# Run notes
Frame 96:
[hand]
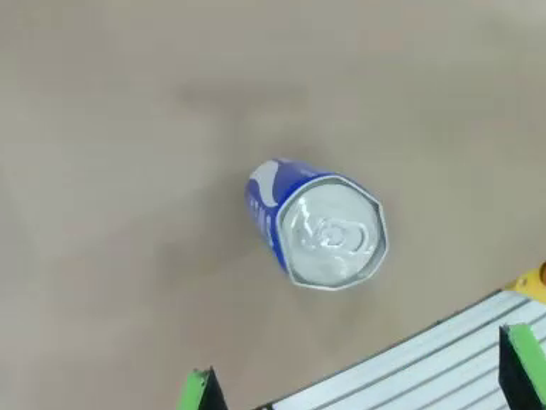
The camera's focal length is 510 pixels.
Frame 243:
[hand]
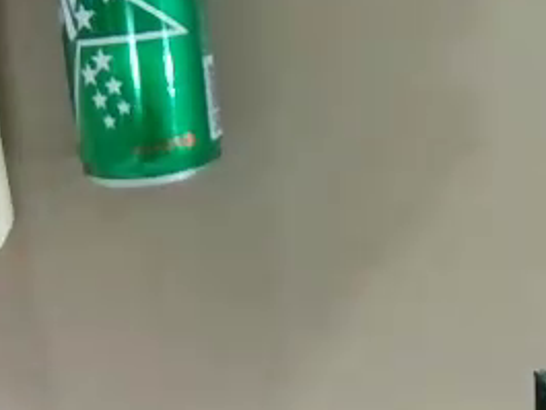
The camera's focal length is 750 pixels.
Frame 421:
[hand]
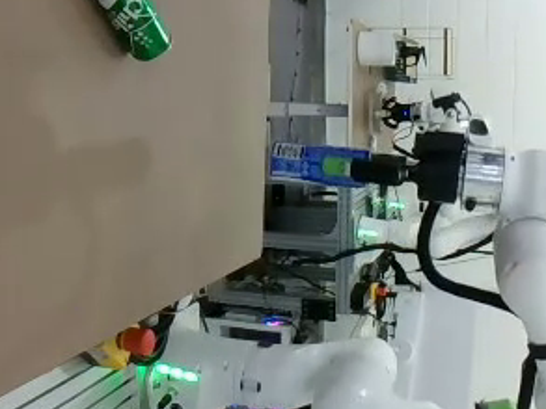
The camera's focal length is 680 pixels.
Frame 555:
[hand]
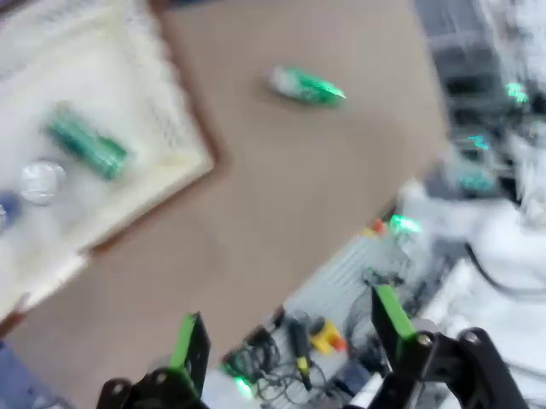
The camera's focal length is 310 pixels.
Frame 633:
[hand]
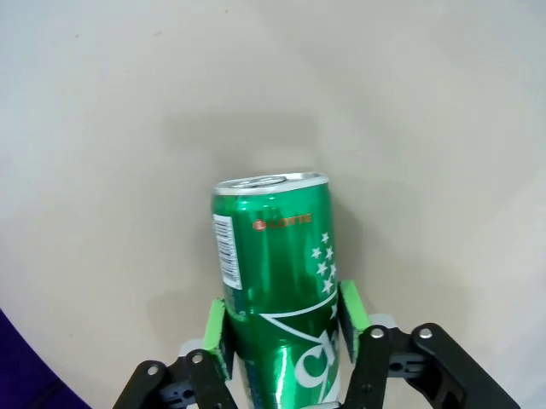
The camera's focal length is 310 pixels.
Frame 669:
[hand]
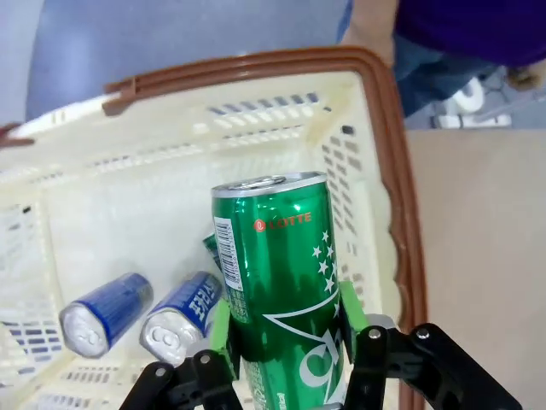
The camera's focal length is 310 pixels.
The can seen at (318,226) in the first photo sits 212 millimeters from the camera.
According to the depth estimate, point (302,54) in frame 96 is 337 millimeters from the camera.
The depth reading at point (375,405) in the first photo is 518 millimeters.
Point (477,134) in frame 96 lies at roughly 360 millimeters from the camera.
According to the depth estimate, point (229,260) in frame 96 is 351 millimeters from the camera.
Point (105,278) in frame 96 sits 342 millimeters from the camera.
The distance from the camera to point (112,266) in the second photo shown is 314 millimeters.
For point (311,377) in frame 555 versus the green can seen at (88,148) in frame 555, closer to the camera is the green can seen at (88,148) in frame 555.
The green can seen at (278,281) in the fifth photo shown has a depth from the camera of 105 millimeters.
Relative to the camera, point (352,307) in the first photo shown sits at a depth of 367 millimeters.
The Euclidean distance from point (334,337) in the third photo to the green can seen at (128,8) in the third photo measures 2467 millimeters.
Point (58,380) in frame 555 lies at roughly 369 millimeters from the camera.
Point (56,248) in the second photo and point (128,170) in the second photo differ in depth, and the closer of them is point (128,170) in the second photo.
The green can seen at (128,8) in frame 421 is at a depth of 682 millimeters.
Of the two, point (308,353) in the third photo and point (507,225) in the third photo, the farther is point (308,353) in the third photo.
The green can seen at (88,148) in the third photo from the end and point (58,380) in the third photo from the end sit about 386 millimeters from each other.
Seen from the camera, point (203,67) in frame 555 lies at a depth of 456 millimeters.
